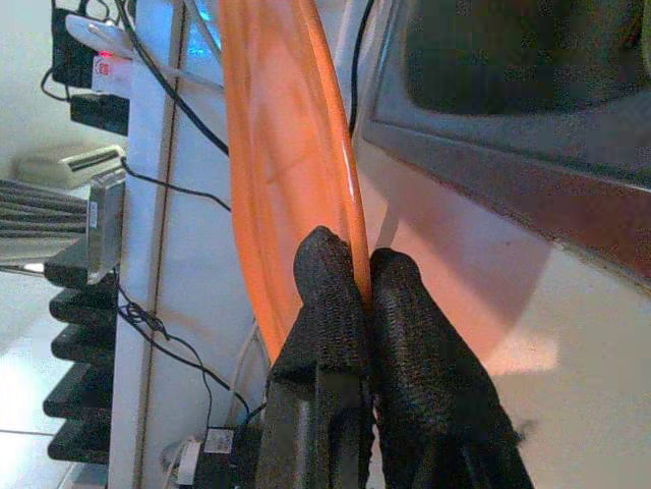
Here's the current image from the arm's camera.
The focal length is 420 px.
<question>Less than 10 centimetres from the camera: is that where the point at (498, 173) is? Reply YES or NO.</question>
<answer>NO</answer>
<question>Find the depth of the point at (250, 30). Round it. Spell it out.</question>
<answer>twenty centimetres</answer>
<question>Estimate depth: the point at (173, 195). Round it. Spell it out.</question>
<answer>forty-eight centimetres</answer>
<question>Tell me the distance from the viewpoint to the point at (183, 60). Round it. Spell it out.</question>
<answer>forty-three centimetres</answer>
